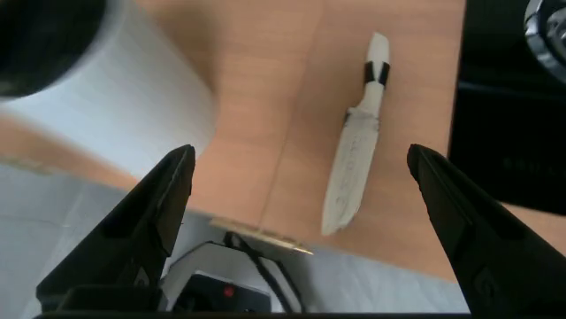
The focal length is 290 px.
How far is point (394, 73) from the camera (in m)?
0.371
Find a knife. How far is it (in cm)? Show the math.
Location: (360, 131)
Endpoints: (342, 131), (377, 140)
Size in the image = √((377 − 342)² + (140 − 131)²) = 36 px
Actual size ≈ 4.4 cm
Distance = focal length × actual size ÷ size in the image = 290 × 4.4 ÷ 36 = 35.4 cm
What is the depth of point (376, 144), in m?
0.348
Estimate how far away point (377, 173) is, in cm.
33.8
